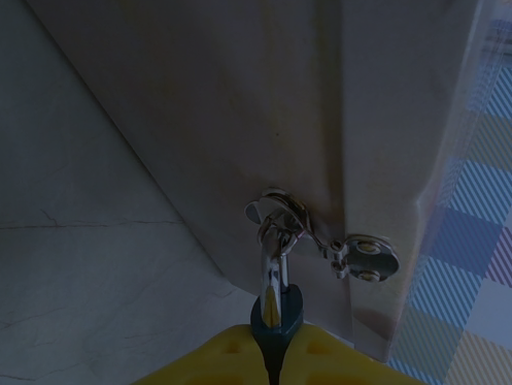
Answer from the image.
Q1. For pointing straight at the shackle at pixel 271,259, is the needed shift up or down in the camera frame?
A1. up

